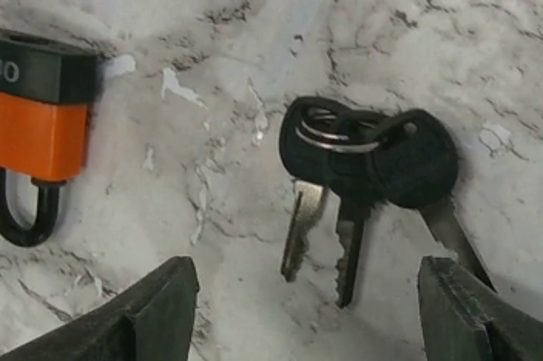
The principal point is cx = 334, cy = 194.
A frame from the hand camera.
> hey, could you tell me where the orange padlock is compared to the gripper's fingertips? i'd like x, y, z in cm, with the camera's axes being x forward, y right, z down.
3.3, -8.5, -5.2
> What move, in cm along the camera axes (x forward, y right, z down), would bring the gripper's fingertips exactly to the key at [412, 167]?
0.1, 2.6, -2.5
